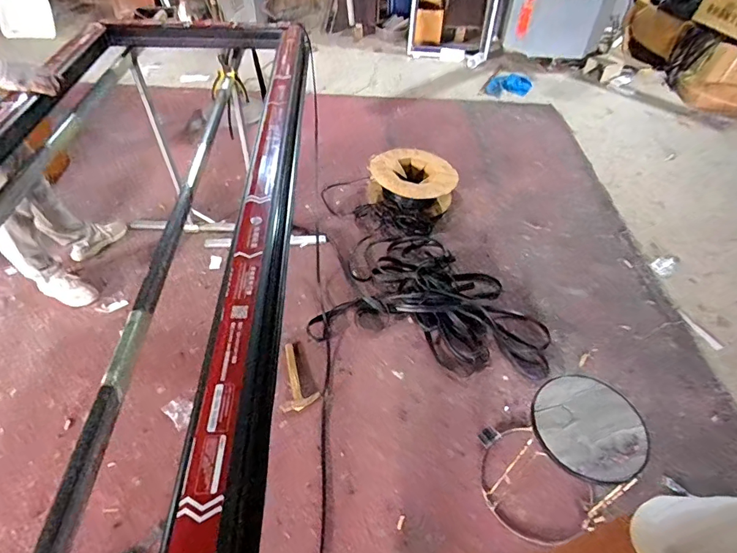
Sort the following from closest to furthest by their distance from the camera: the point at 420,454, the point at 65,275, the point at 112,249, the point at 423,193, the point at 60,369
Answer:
the point at 420,454, the point at 60,369, the point at 65,275, the point at 112,249, the point at 423,193

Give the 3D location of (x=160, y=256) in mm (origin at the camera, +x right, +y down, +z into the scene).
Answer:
(-433, -41, 918)

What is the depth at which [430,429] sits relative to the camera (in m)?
1.55

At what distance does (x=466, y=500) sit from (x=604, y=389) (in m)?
0.56

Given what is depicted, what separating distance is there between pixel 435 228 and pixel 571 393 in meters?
1.27

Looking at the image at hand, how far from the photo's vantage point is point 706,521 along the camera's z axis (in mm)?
300

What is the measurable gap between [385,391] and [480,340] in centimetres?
45.4

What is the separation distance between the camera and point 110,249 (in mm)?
2074

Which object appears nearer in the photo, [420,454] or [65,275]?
[420,454]

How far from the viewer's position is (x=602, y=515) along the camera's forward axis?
139.4 centimetres

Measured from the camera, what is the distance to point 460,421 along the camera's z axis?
5.181 feet

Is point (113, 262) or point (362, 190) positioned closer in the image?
point (113, 262)

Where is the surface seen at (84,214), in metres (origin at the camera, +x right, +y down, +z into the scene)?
(-1.458, -0.319, 2.274)

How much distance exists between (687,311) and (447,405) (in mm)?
1158

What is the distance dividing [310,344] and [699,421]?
145.4 cm

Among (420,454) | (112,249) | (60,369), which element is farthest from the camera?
(112,249)

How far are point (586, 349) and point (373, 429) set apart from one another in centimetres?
94.3

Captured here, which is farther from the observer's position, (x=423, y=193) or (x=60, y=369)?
(x=423, y=193)

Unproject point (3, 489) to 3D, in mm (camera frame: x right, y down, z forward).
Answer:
(-1140, 667, 1384)

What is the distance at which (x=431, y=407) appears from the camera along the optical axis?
5.272ft

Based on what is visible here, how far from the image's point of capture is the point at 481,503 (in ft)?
4.58

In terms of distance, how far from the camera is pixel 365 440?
152.5cm

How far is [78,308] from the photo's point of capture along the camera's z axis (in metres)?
1.86
